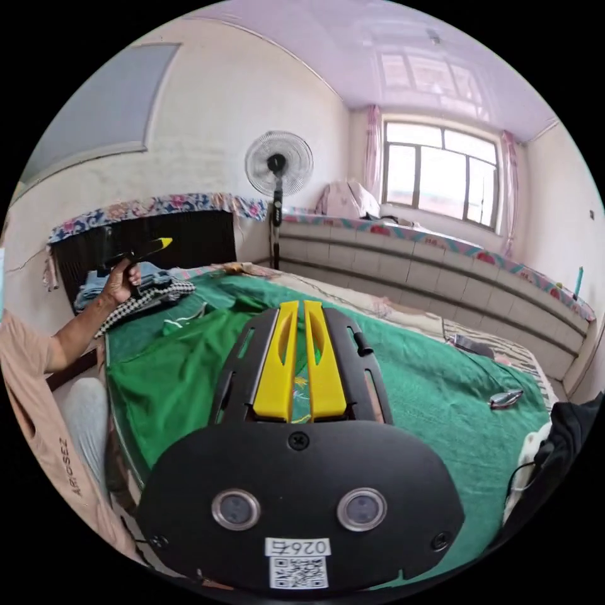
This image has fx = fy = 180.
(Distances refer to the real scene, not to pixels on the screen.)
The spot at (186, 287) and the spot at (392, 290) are 138.9cm apart.
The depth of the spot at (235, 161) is 115.6cm.
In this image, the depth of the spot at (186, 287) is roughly 71.3cm.
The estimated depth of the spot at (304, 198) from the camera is 203.9cm.
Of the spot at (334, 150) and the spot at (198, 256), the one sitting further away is the spot at (334, 150).
